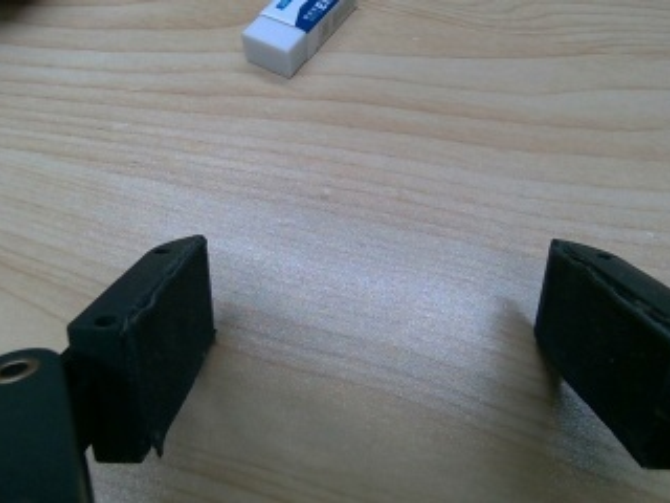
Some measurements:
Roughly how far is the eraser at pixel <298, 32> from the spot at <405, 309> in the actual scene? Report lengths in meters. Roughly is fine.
0.09 metres
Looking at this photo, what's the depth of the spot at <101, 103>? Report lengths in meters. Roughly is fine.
0.13 metres
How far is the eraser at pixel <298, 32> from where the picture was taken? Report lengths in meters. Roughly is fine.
0.13 metres
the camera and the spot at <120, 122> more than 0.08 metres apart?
yes
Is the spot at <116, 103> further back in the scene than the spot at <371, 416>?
yes
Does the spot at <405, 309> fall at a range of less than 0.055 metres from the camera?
no
